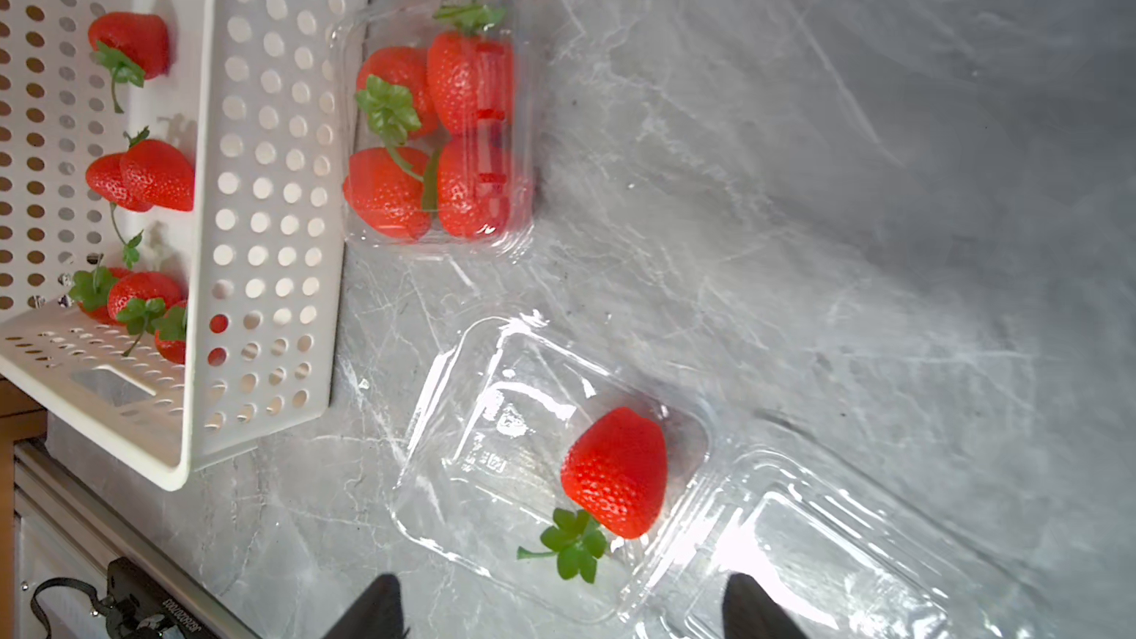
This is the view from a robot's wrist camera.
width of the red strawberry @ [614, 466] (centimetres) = 3.7
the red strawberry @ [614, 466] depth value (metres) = 0.179
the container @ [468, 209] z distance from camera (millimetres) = 196
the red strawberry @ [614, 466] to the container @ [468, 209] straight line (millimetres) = 108
